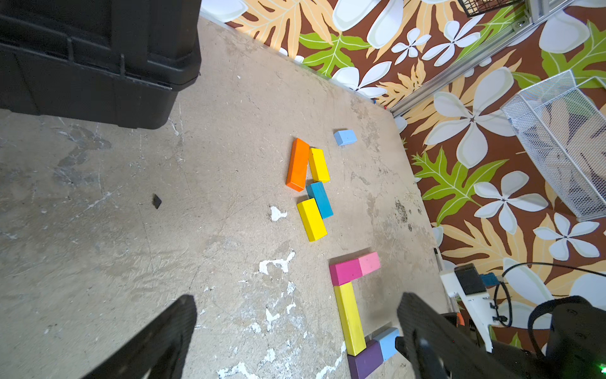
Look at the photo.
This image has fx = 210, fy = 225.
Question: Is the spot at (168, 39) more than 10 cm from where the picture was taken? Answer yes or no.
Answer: yes

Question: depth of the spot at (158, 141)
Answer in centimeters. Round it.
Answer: Estimated at 25 cm.

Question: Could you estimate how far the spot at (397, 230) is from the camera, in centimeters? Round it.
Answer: The spot at (397, 230) sits about 52 cm away.

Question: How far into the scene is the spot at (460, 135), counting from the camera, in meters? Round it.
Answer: Estimated at 0.66 m.

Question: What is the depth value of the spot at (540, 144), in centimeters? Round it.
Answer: About 45 cm from the camera.

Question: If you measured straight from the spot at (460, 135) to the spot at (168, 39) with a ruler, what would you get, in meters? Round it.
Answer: Around 0.78 m.

